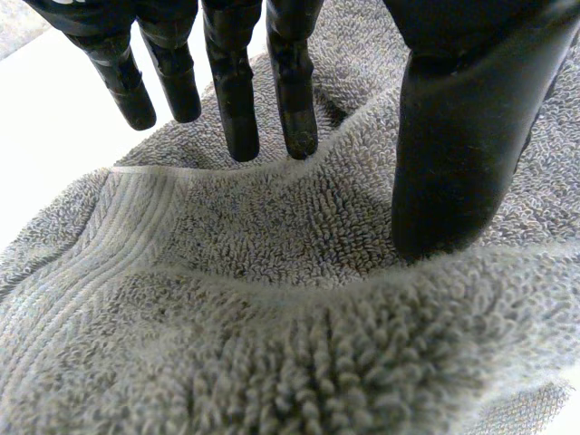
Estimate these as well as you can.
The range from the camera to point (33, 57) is 20 inches.
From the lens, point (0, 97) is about 17 inches away.
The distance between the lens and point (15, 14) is 22 inches.
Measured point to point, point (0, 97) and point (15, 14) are 9 inches apart.
